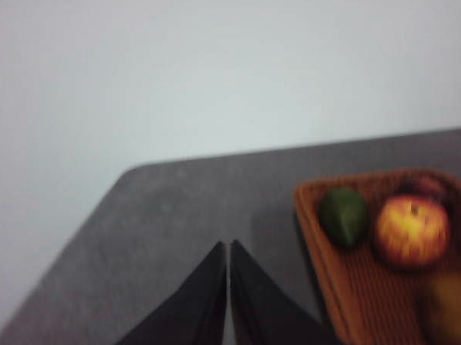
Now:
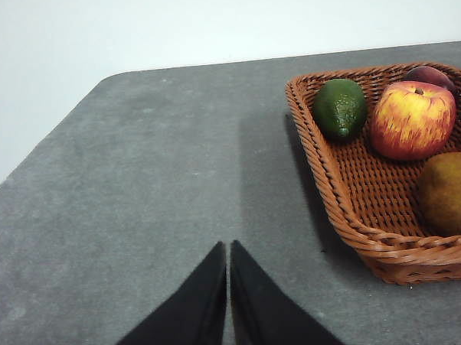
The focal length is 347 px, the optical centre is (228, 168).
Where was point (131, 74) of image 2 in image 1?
[150, 166]
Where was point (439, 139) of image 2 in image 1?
[437, 256]
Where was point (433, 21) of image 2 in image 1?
[427, 114]
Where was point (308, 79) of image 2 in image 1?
[313, 187]
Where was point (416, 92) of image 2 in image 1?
[412, 210]
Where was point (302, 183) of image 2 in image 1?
[314, 293]
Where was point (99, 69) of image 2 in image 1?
[120, 162]
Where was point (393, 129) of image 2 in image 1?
[395, 244]
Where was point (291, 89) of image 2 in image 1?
[298, 197]
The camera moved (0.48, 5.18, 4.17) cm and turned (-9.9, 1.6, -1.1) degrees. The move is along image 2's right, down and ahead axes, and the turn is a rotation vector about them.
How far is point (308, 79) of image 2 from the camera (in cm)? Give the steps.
In image 1: (313, 187)
Lens distortion: small
Without the rotation = (313, 187) rotated by (9.9, -1.6, 1.1) degrees = (303, 128)
Disparity in y = 128 − 79 = 49 px
Pixels from centre = 128 − 168 = -40 px
Depth = (focal length × move down − pixels from centre × move ahead) / disparity = (347 × 5.18 − (-40) × 4.17) / 49 = (1797.46 − (-166.8)) / 49 = 1964.26 / 49 = 40.1 cm
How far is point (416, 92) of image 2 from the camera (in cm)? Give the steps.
In image 1: (412, 210)
Lens distortion: small
Without the rotation = (412, 210) rotated by (9.9, -1.6, 1.1) degrees = (398, 153)
Disparity in y = 153 − 92 = 61 px
Pixels from centre = 153 − 168 = -15 px
Depth = (focal length × move down − pixels from centre × move ahead) / disparity = (347 × 5.18 − (-15) × 4.17) / 61 = (1797.46 − (-62.55)) / 61 = 1860.01 / 61 = 30.5 cm
